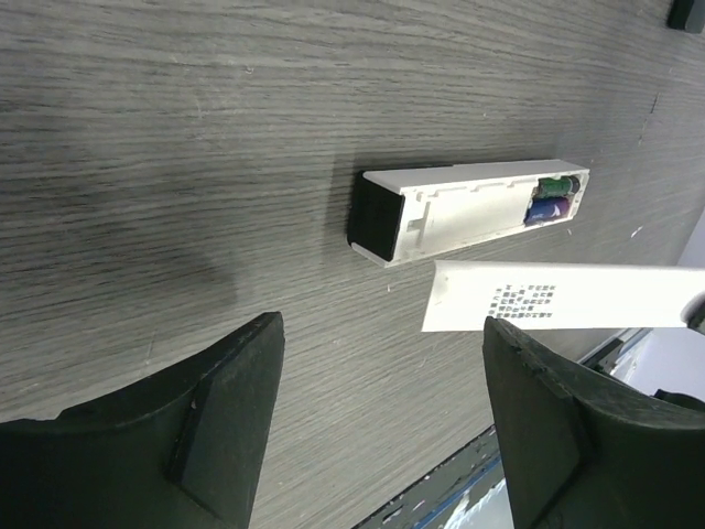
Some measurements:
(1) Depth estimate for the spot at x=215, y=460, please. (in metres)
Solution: Roughly 0.09m.
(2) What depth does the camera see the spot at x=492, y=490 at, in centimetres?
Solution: Roughly 47cm.
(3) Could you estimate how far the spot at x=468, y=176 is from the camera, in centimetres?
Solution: Roughly 18cm.
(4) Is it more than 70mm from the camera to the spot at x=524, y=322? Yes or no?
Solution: Yes.
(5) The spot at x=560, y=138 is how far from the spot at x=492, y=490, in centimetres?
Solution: Roughly 37cm.
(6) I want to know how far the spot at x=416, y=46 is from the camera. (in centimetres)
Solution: Roughly 16cm.
